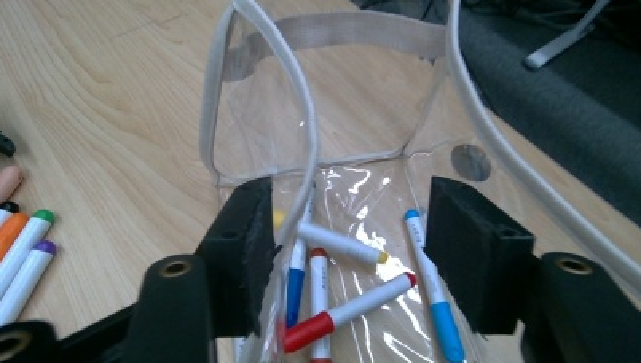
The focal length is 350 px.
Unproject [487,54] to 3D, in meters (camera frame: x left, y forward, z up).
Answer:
(-0.709, 1.460, 0.539)

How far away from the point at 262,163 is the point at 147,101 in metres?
0.152

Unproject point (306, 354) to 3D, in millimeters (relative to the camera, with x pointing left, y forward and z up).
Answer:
(11, 275, -137)

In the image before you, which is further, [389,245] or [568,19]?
[568,19]

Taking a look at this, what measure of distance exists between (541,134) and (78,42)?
4.607 feet

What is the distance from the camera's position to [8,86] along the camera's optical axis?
37.0 centimetres

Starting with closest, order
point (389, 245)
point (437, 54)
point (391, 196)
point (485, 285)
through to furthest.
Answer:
point (485, 285) → point (437, 54) → point (389, 245) → point (391, 196)

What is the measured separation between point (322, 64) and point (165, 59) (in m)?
0.191

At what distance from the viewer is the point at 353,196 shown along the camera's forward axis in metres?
0.349

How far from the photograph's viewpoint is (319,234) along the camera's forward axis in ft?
1.014

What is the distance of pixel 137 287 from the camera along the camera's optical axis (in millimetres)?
286

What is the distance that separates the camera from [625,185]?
1.200 m

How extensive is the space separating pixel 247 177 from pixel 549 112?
1408 mm

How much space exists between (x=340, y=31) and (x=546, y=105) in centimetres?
140.8

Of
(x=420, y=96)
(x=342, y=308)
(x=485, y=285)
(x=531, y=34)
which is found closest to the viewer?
(x=485, y=285)

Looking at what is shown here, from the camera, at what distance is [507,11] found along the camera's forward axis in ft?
5.267

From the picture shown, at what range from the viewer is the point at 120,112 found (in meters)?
0.368

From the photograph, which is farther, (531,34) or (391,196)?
(531,34)

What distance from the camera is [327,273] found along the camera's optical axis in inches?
11.82

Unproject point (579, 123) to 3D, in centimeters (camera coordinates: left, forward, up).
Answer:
(-99.7, 131.8, 22.4)

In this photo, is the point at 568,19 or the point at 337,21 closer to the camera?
the point at 337,21

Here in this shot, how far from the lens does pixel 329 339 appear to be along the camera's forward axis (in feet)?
0.888

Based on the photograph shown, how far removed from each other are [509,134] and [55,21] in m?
0.572
